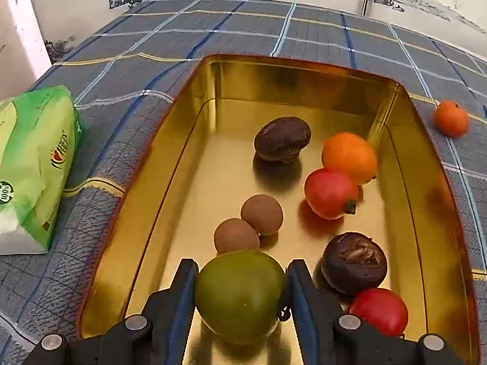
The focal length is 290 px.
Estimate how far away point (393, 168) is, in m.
0.215
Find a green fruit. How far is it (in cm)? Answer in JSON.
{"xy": [239, 287], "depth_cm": 10.0}
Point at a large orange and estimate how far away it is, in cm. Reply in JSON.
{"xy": [345, 151], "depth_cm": 18.1}
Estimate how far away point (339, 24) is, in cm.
44.5
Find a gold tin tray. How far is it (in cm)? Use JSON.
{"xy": [197, 177], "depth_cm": 20.8}
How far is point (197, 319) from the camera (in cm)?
14.8
